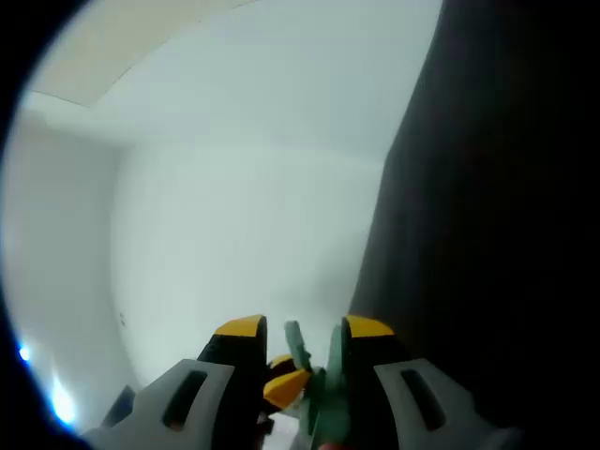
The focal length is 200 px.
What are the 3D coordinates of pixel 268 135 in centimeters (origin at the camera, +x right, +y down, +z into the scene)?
(-9.5, -26.6, 52.4)

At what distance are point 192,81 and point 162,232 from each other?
0.759m

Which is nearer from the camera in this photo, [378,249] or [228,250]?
[378,249]

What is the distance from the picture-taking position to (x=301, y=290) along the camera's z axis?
2.072 ft

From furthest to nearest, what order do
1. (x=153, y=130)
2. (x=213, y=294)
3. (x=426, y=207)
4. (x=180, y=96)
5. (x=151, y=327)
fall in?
(x=151, y=327) > (x=213, y=294) > (x=153, y=130) > (x=180, y=96) > (x=426, y=207)

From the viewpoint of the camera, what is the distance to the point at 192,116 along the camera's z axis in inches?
16.61

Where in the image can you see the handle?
(323,394)

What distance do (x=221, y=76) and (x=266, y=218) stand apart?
1.533 ft

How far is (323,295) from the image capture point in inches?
24.22

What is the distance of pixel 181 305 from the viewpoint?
76.6cm

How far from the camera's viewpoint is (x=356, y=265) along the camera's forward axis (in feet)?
1.932

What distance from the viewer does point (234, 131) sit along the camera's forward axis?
1.718 ft

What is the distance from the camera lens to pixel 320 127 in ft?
1.377

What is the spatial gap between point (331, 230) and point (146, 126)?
2.441 feet

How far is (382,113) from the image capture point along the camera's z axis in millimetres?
288

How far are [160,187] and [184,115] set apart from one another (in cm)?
52.6

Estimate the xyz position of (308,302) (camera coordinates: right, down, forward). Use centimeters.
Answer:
(2.5, 24.9, 62.7)

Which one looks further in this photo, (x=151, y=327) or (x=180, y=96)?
(x=151, y=327)
